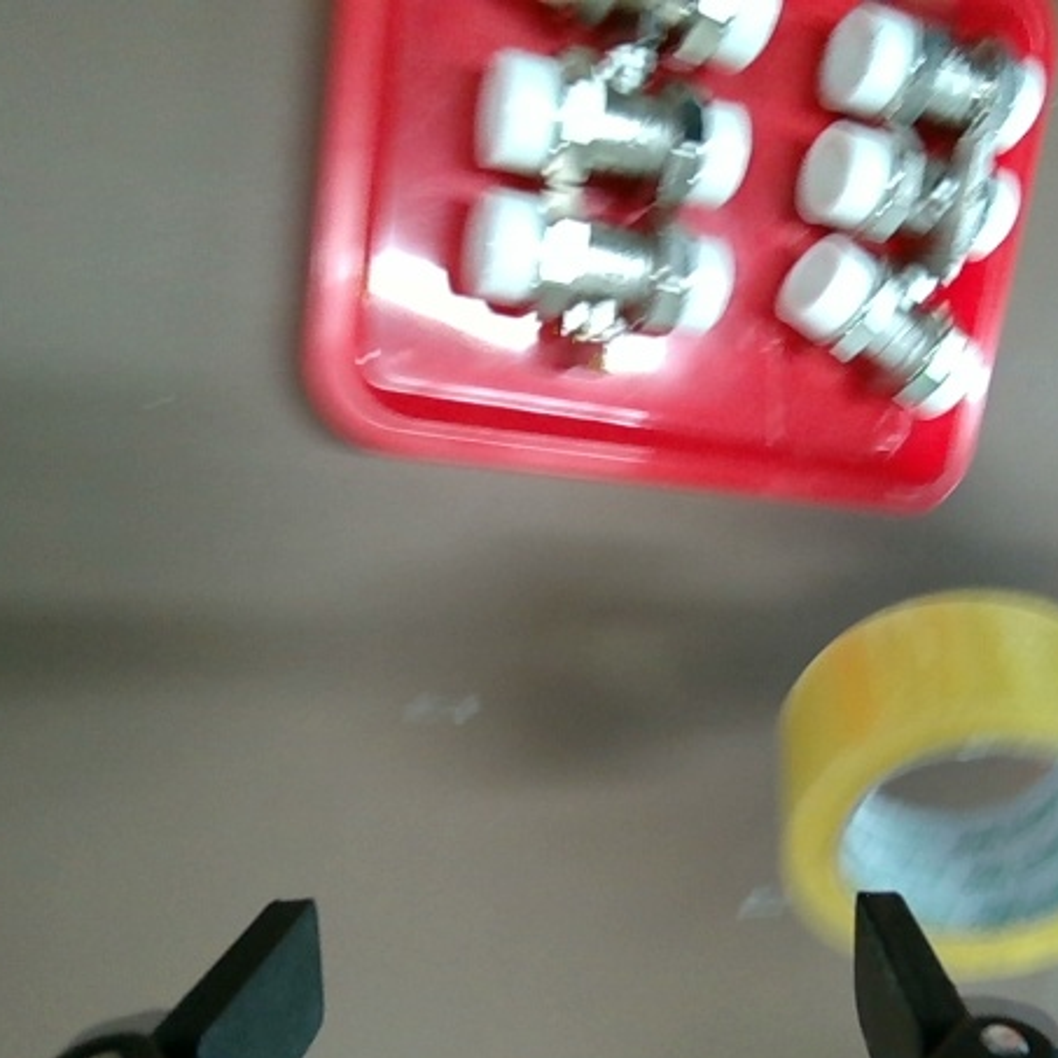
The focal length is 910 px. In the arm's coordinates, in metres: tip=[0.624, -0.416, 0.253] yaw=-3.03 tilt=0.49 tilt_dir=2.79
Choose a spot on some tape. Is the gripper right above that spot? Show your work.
Tape: pixel (1003, 678)
Where the gripper would land: (360, 561)
Offset right in the picture ≈ 0.165 m
Offset up in the picture ≈ -0.012 m
Picture right, in the arm's axes = (cos(yaw), sin(yaw)) = (cos(-3.03), sin(-3.03)) = (-0.994, -0.111)
Picture up, in the arm's axes = (-sin(yaw), cos(yaw)) = (0.111, -0.994)
Move = offset right * picture right + offset up * picture up = 0.165 * (-0.994, -0.111) + (-0.012) * (0.111, -0.994) = (-0.165, -0.006) m
Target = tip + move = (0.624, -0.416) + (-0.165, -0.006) = (0.459, -0.422) m
Length of the move = sqrt((-0.165)^2 + (-0.006)^2) = 0.165 m
Lined up (within 0.02 m)? 0.165 >= 0.02, so no
